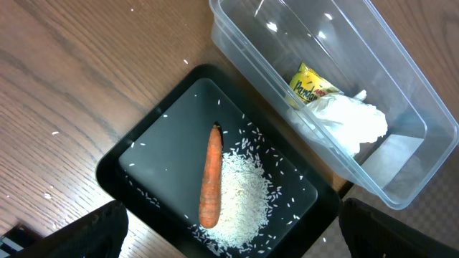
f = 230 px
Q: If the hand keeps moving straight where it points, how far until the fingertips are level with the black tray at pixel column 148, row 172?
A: About 17.1cm.
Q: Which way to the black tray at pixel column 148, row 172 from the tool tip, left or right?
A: Left.
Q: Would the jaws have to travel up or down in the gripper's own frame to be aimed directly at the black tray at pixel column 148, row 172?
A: Down.
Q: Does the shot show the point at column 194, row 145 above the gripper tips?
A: Yes.
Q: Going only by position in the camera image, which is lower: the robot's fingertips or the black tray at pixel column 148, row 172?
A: The robot's fingertips.
